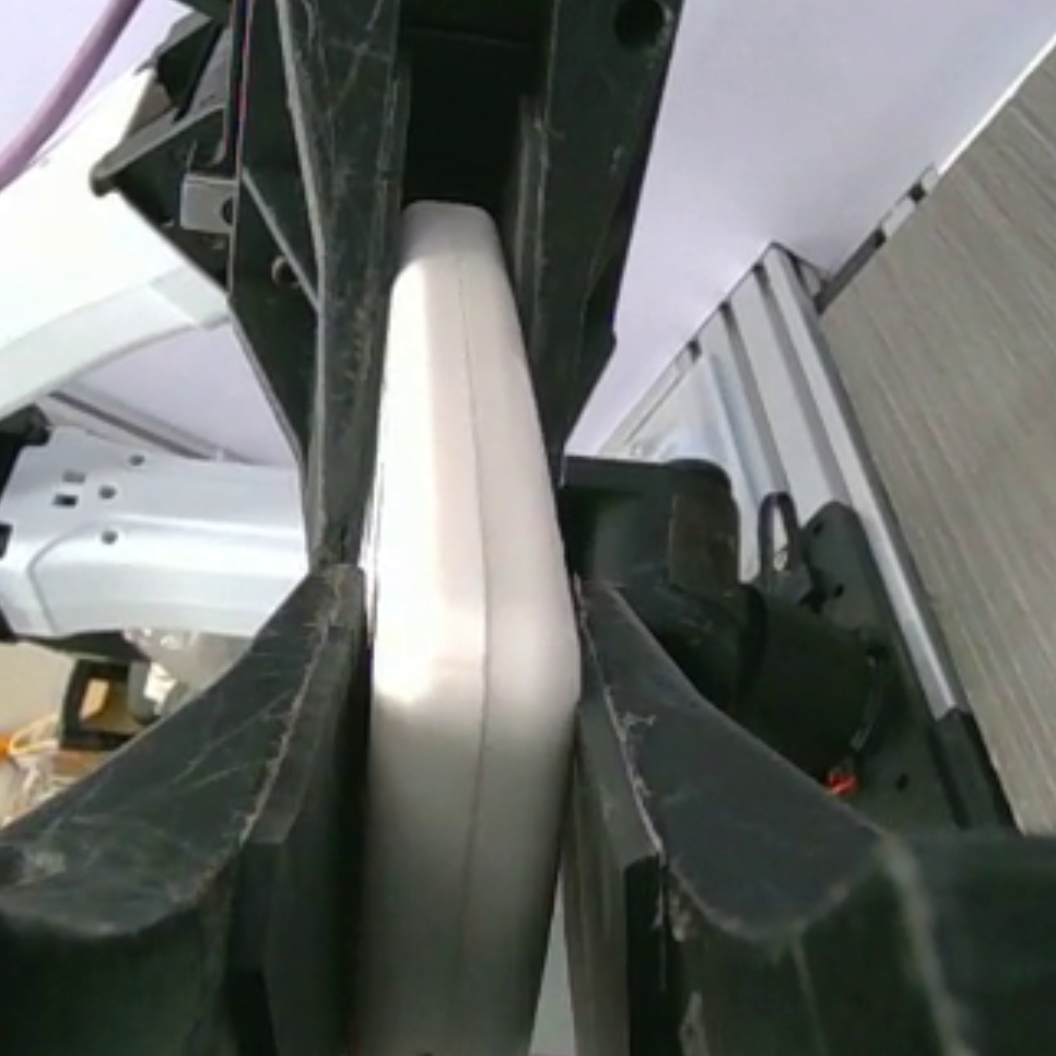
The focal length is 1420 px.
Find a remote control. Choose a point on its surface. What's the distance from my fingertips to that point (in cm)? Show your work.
Where the fingertips would meet: pixel (464, 602), depth ~ 14.9 cm
Remote control: pixel (457, 437), depth ~ 13.8 cm
Ahead = object depth - fingertip depth = 13.8 - 14.9 = -1.1 cm
Right of the fingertips ~ 0.0 cm
Down from the fingertips ~ -1.7 cm
Distance = sqrt(ahead**2 + right**2 + down**2) = sqrt((-1.1)**2 + 0.0**2 + (-1.7)**2) = 2.0 cm
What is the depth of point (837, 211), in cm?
77.2
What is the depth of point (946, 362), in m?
0.603
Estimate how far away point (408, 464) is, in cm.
13.4
